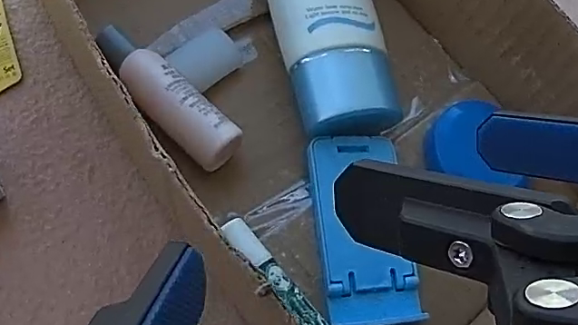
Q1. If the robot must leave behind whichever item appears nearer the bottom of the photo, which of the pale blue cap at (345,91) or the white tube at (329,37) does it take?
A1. the white tube

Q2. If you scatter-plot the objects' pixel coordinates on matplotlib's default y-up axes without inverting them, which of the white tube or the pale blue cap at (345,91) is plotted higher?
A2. the pale blue cap

